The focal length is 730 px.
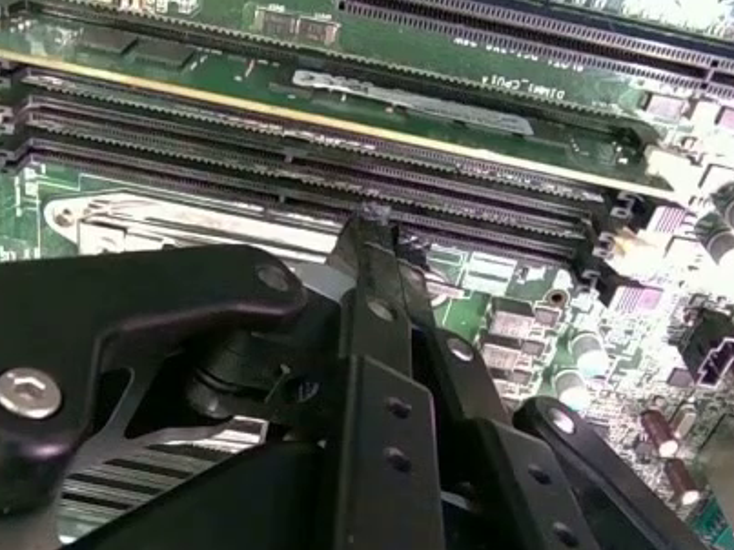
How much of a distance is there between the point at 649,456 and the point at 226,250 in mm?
157

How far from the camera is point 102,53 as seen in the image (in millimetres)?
132

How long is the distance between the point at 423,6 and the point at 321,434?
0.09 meters

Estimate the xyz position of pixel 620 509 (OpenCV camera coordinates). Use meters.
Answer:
(0.036, 0.033, 0.103)

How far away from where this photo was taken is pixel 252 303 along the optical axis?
0.10 m

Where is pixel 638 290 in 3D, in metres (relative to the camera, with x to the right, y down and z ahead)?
(0.060, 0.004, 0.163)

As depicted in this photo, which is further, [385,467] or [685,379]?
[685,379]

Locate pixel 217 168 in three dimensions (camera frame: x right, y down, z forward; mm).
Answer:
(-35, -25, 168)

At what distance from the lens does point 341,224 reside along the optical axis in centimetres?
17.5

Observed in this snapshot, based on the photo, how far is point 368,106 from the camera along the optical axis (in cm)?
13.8

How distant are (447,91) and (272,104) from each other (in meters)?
0.04

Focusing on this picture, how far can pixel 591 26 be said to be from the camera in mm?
142

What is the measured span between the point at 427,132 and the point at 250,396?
5.9cm

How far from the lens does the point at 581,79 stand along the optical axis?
0.16m

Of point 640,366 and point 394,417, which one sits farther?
point 640,366

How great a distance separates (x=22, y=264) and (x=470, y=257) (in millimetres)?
117

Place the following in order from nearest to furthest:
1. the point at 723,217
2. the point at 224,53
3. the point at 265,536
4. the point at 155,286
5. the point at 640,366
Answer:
1. the point at 265,536
2. the point at 155,286
3. the point at 224,53
4. the point at 723,217
5. the point at 640,366

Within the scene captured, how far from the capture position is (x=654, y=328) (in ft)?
0.62

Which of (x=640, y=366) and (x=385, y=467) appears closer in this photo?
(x=385, y=467)

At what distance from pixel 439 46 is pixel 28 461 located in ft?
0.40

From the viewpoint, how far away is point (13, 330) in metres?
0.07

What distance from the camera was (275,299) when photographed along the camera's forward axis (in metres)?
0.11

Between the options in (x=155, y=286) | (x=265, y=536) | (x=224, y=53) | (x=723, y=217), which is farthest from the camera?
(x=723, y=217)
